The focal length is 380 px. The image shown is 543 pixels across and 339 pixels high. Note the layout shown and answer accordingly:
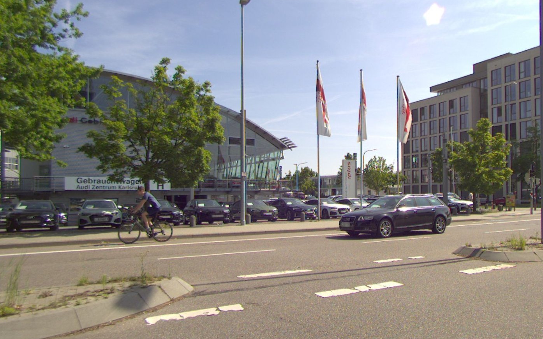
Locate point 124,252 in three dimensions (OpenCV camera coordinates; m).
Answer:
(-3.67, 2.01, 9.89)

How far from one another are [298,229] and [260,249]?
6307 millimetres

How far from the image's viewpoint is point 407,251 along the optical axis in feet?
28.4

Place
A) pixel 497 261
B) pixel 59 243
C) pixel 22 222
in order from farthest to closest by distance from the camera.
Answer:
pixel 22 222
pixel 59 243
pixel 497 261

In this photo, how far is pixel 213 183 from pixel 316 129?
2470 centimetres

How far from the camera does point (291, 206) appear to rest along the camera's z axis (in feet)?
75.6

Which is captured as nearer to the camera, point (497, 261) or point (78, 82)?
point (497, 261)

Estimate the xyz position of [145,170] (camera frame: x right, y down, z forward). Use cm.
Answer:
(-509, 5, 1600)

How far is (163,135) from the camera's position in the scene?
15473 mm

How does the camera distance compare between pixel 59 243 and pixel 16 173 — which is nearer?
pixel 59 243

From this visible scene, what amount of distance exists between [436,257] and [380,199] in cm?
739

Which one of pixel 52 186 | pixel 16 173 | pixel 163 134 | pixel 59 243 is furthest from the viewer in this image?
pixel 16 173

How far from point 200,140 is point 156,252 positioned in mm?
8511

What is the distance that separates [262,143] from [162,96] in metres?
25.4

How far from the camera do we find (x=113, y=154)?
692 inches

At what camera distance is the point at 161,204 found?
43.1 ft

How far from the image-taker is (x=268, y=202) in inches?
899

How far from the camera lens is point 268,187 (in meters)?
39.3

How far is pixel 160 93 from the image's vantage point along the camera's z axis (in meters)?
17.0

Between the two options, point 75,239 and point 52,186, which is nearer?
point 75,239

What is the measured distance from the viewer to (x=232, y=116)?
128 feet

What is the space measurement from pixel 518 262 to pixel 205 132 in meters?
15.3

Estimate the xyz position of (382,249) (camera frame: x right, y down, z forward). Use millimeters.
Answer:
(2672, 1862, 9005)
